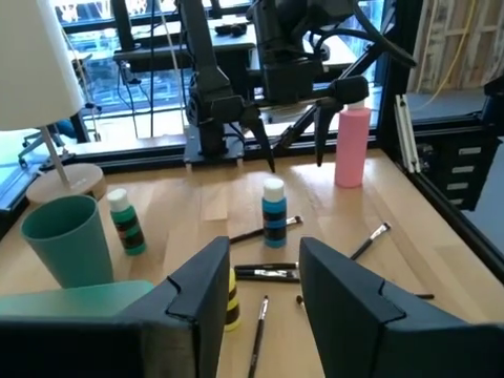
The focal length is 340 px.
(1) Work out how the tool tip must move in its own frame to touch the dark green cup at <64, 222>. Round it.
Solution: In the gripper frame, the offset from the fingertips to the dark green cup at <64, 222> is 22 centimeters left, 12 centimeters down and 29 centimeters forward.
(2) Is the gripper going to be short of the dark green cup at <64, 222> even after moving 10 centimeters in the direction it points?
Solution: Yes
